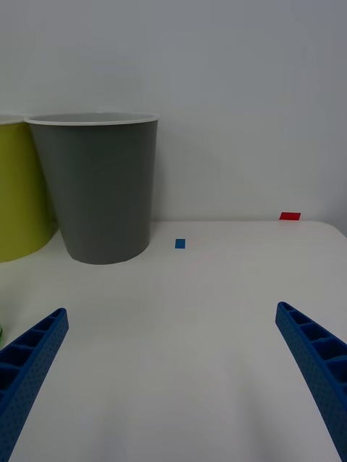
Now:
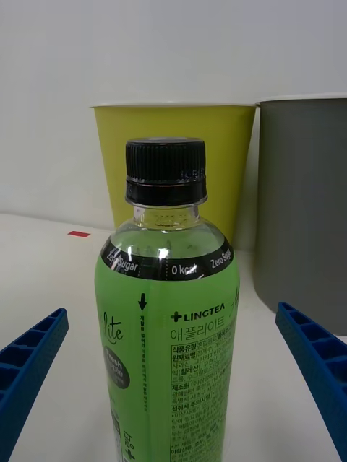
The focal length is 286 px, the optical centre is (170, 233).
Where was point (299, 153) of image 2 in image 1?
[48, 155]
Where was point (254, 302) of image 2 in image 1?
[63, 255]
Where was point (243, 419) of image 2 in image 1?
[29, 317]
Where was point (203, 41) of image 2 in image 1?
out of view
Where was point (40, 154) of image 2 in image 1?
out of view
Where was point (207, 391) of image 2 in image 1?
out of view
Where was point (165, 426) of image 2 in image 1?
out of view
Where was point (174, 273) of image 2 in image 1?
out of view
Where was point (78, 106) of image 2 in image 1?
out of view
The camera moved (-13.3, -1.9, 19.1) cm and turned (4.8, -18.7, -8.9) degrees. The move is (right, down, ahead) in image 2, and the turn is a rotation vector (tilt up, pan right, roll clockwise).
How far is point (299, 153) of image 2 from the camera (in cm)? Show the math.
Match in image 1: (48, 155)
Lens distortion: small
Without the rotation = (48, 155) rotated by (-4.8, 18.7, 8.9) degrees = (159, 176)
Shift in x = 159 - 299 = -140 px
Pixels from centre = 159 - 170 = -11 px
Depth = (focal length * move right - pixels from centre * move ahead) / shift = (286 * (-13.3) - (-11) * 19.1) / (-140) = (-3803.8 - (-210.1)) / (-140) = -3593.7 / (-140) = 25.7 cm
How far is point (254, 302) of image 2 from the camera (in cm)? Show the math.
Match in image 1: (63, 255)
Lens distortion: small
Without the rotation = (63, 255) rotated by (-4.8, 18.7, 8.9) degrees = (156, 268)
Shift in x = 156 - 254 = -98 px
Pixels from centre = 156 - 170 = -14 px
Depth = (focal length * move right - pixels from centre * move ahead) / shift = (286 * (-13.3) - (-14) * 19.1) / (-98) = (-3803.8 - (-267.4)) / (-98) = -3536.4 / (-98) = 36.1 cm
